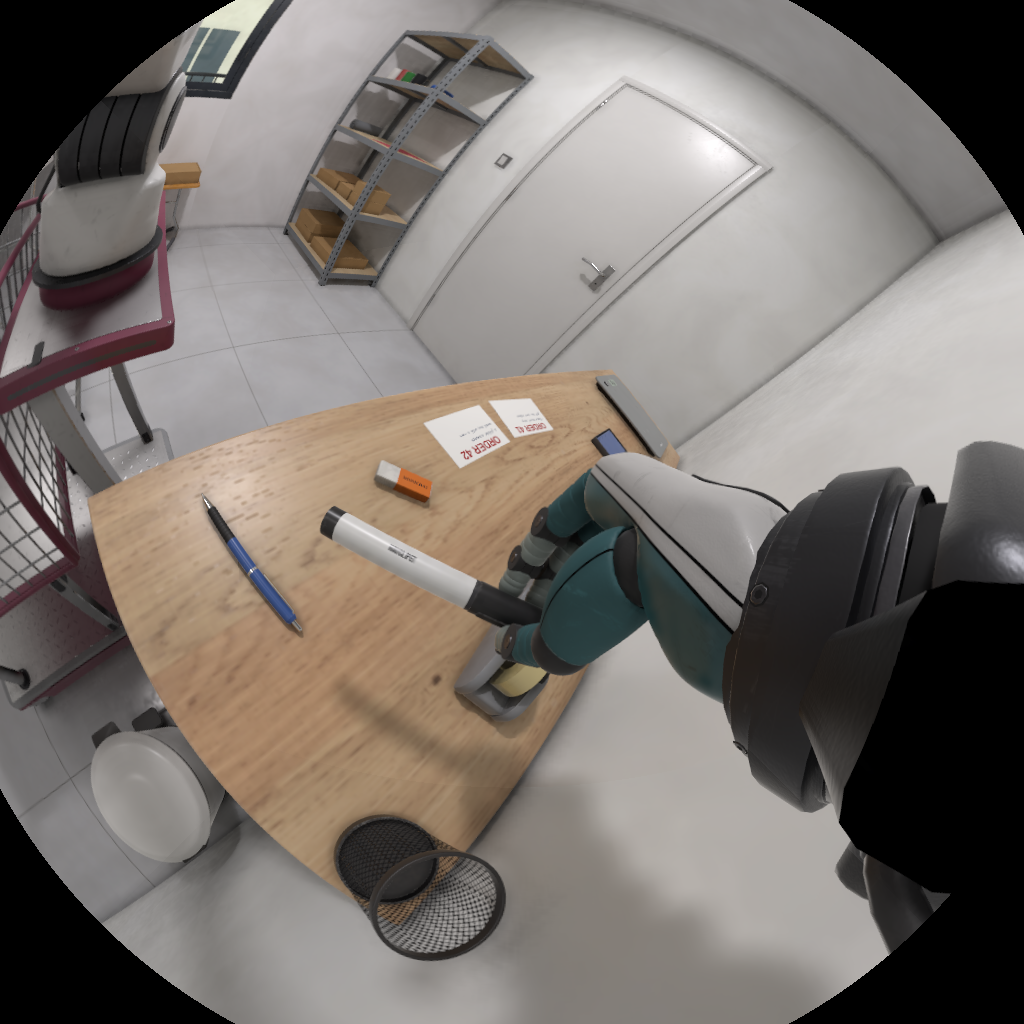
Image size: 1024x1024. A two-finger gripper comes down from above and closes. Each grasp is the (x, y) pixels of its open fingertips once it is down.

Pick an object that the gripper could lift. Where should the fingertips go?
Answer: [[230, 575], [261, 552]]

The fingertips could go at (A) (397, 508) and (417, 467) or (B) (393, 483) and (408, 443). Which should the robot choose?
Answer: A

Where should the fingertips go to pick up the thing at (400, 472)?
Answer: [[368, 471], [433, 494]]

